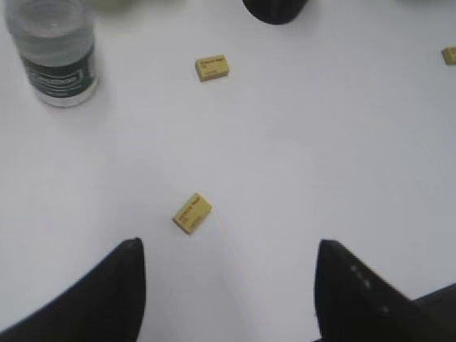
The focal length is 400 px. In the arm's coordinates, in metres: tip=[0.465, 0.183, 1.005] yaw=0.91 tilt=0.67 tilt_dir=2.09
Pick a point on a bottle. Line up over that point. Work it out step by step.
Bottle: at (47, 13)
Where the gripper would land: (150, 266)
Offset right in the picture ≈ -0.082 m
Offset up in the picture ≈ 0.159 m
Picture right, in the arm's axes = (cos(yaw), sin(yaw)) = (cos(0.91), sin(0.91)) = (0.614, 0.790)
Picture up, in the arm's axes = (-sin(yaw), cos(yaw)) = (-0.790, 0.614)
Move = offset right × picture right + offset up × picture up = -0.082 × (0.614, 0.790) + 0.159 × (-0.790, 0.614) = (-0.176, 0.033) m
Goal = tip + move = (0.465, 0.183) + (-0.176, 0.033) = (0.289, 0.216) m
Distance to move = √((-0.176)² + 0.033²) = 0.179 m
Lined up before the move (within 0.02 m)? 0.179 ≥ 0.02, so no
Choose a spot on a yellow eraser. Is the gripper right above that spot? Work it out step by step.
Yellow eraser: at (197, 208)
Where the gripper would land: (150, 266)
Offset right in the picture ≈ 0.035 m
Offset up in the picture ≈ 0.046 m
Picture right, in the arm's axes = (cos(yaw), sin(yaw)) = (cos(0.91), sin(0.91)) = (0.614, 0.790)
Picture up, in the arm's axes = (-sin(yaw), cos(yaw)) = (-0.790, 0.614)
Move = offset right × picture right + offset up × picture up = 0.035 × (0.614, 0.790) + 0.046 × (-0.790, 0.614) = (-0.015, 0.056) m
Goal = tip + move = (0.465, 0.183) + (-0.015, 0.056) = (0.450, 0.239) m
Distance to move = √((-0.015)² + 0.056²) = 0.058 m
Lined up (within 0.02 m)? 0.058 ≥ 0.02, so no
